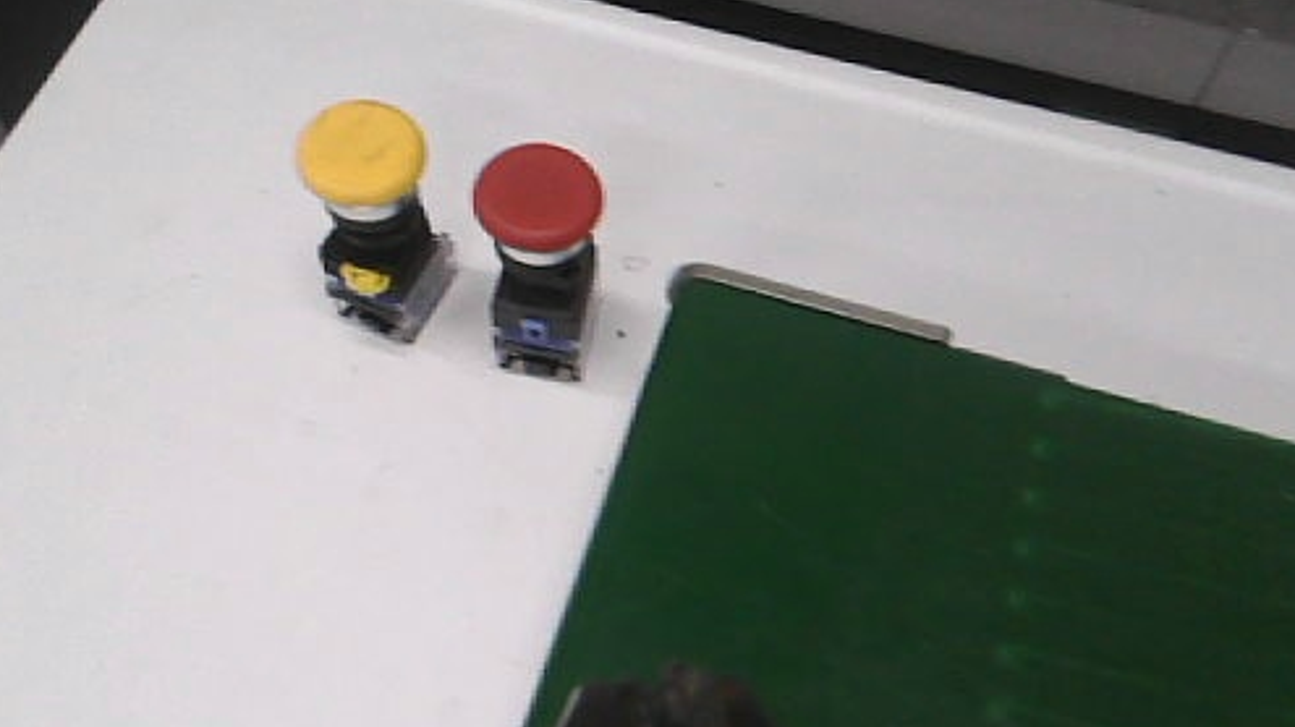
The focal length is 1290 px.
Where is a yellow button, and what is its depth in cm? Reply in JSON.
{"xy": [364, 147], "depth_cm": 38.0}
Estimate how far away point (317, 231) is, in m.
0.459
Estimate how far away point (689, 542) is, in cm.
33.4
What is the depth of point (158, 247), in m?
0.452
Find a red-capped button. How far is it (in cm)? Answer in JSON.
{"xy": [537, 194], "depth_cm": 37.5}
